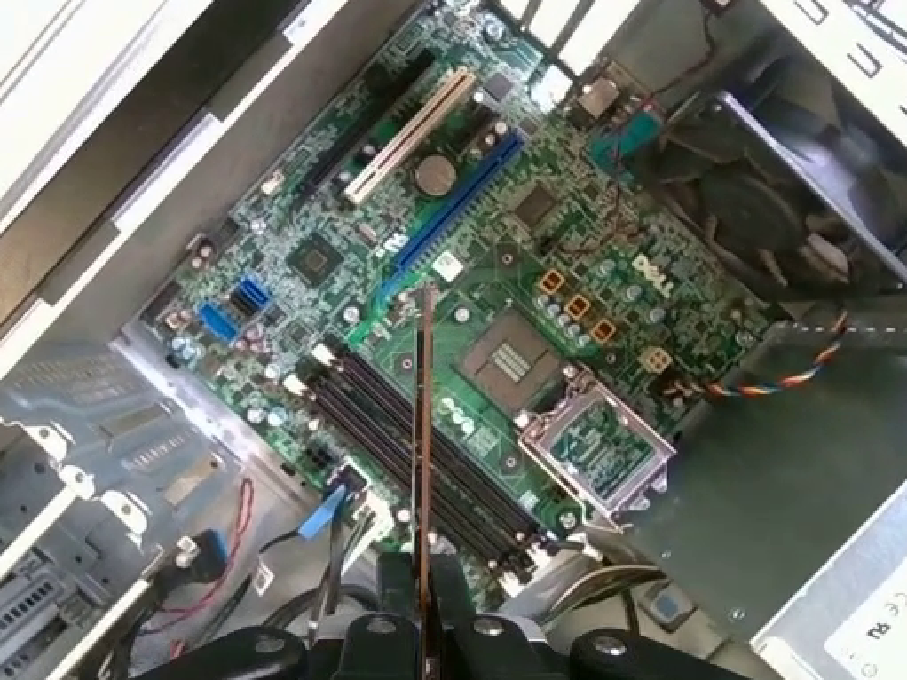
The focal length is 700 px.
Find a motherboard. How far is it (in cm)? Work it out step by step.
Position in the image: (446, 174)
Endpoints: (291, 145), (645, 489)
Size in the image = sqrt((645 - 291)^2 + (489 - 145)^2) = 494 px
True size: about 24.8 cm
Depth = focal length * true size / size in the image = 700 * 24.8 / 494 = 35.1 cm
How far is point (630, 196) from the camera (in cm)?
36.3
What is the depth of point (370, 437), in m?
0.365
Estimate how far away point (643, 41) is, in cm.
28.8
